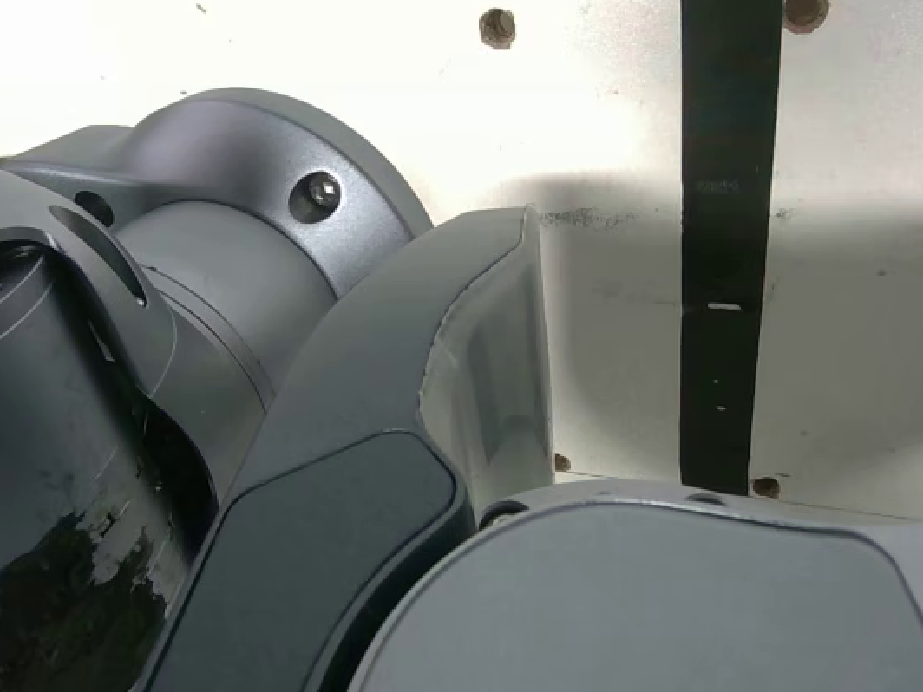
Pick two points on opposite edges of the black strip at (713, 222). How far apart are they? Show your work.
True span ≈ 2.0 cm
Opposite edges: (683, 220), (768, 226)
Apparent span = √((768 - 683)² + (226 - 220)²) = 85 px
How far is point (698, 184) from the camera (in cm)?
15.8
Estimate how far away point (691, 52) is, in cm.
14.3
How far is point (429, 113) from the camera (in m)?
0.167
